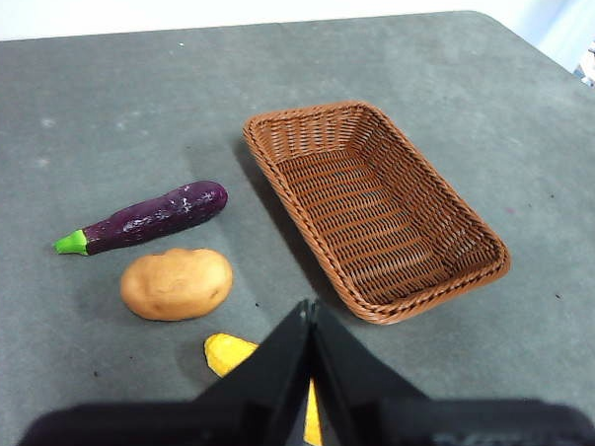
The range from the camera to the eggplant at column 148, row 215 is 444 mm.
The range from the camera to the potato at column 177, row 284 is 373 mm.
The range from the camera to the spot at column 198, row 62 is 695 mm.
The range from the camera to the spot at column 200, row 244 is 473 mm.
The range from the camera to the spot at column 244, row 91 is 669 mm.
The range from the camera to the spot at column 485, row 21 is 1030 mm.
